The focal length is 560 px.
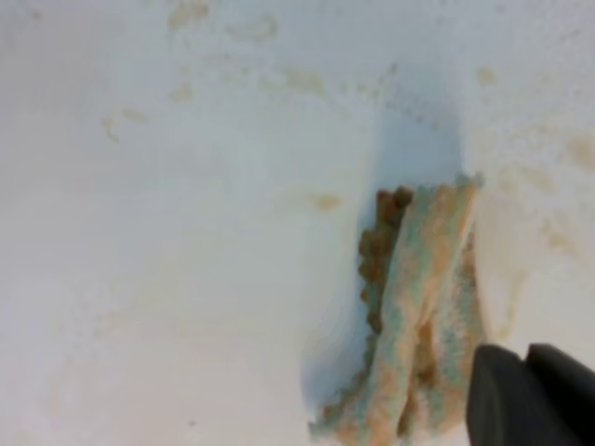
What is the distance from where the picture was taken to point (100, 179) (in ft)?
0.801

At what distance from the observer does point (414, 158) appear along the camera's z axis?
0.859ft

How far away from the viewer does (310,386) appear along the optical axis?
23.8 cm

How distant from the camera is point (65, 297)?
23.4cm

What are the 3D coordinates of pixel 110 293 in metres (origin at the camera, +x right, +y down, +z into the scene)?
(-0.074, 0.022, 0.236)

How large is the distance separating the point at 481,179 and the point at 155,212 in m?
0.149

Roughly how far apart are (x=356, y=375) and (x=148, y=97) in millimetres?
152

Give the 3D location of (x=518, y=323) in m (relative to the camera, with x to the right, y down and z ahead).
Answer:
(0.102, 0.037, 0.253)

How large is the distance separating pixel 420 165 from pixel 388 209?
3.0 centimetres

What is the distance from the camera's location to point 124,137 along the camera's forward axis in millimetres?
249

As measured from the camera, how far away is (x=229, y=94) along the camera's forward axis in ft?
0.846

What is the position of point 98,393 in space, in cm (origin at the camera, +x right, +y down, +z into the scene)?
(-7.6, 6.2, 22.8)

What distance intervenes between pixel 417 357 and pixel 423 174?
8.4 cm

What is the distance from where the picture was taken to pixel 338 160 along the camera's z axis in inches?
10.15

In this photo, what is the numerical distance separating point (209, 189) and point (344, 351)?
92 millimetres

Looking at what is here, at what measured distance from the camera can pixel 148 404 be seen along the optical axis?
9.03 inches

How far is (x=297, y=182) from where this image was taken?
254mm

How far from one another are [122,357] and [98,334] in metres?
0.013
